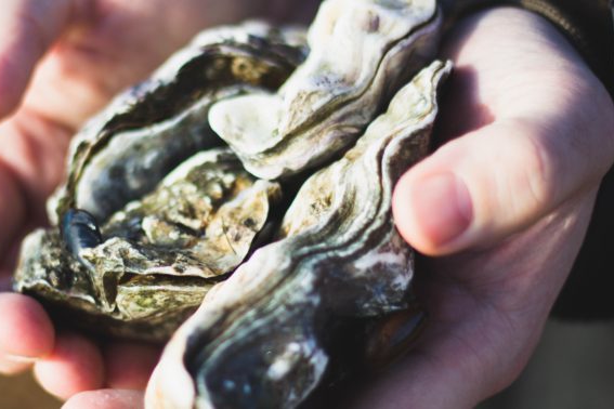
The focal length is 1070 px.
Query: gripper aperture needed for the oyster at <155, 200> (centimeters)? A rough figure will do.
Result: ~5 centimeters
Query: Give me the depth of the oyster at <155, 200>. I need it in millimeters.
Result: ~268 millimeters
